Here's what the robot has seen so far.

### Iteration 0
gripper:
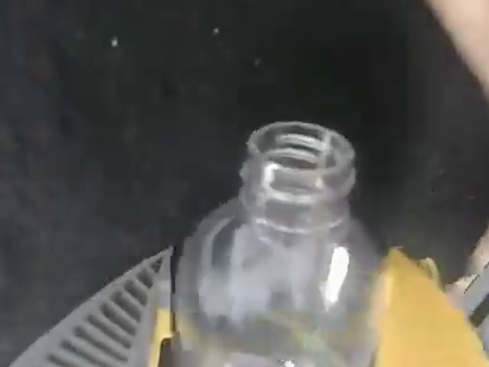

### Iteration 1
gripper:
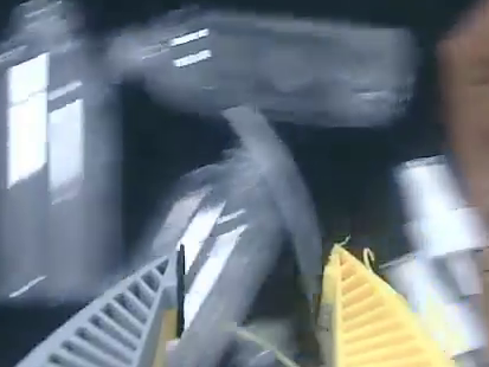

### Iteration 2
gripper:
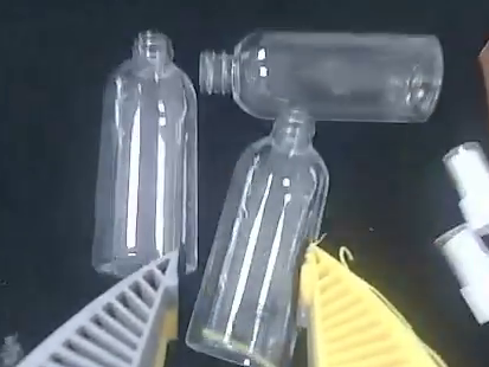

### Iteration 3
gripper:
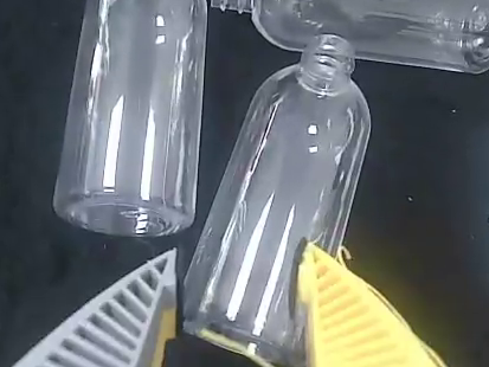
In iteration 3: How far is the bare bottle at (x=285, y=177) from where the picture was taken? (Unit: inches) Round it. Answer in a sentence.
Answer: The camera sees the bare bottle at (x=285, y=177) at a depth of 7 inches.
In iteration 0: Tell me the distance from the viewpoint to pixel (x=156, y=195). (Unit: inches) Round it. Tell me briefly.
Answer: Along the camera's viewing axis, pixel (x=156, y=195) is 5 inches out.
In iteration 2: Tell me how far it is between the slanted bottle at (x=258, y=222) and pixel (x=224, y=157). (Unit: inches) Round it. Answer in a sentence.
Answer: Measured point to point, the slanted bottle at (x=258, y=222) and pixel (x=224, y=157) are 2 inches apart.
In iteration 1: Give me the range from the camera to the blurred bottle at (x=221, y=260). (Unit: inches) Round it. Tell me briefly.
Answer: The depth of the blurred bottle at (x=221, y=260) is 8 inches.
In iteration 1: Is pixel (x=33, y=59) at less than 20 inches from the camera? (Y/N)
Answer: Y
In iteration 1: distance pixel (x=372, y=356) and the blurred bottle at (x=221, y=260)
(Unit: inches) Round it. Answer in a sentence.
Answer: Pixel (x=372, y=356) and the blurred bottle at (x=221, y=260) sit about 5 inches from each other.
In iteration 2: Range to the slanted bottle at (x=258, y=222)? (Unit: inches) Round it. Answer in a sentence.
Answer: Looking through the camera, the slanted bottle at (x=258, y=222) is about 9 inches away.
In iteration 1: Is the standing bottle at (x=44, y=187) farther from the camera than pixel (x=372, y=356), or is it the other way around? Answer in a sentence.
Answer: Of the standing bottle at (x=44, y=187) and pixel (x=372, y=356), the one sitting further away is the standing bottle at (x=44, y=187).
